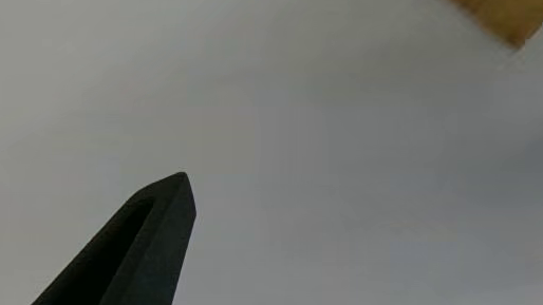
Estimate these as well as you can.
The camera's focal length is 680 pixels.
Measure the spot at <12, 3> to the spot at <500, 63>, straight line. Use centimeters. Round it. 17cm
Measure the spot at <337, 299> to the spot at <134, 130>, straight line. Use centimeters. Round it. 11cm
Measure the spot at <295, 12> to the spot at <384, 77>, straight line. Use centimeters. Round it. 4cm
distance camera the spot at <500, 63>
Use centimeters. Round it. 25cm
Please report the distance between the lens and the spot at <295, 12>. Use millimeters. 249mm
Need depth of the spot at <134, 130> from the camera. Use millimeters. 274mm
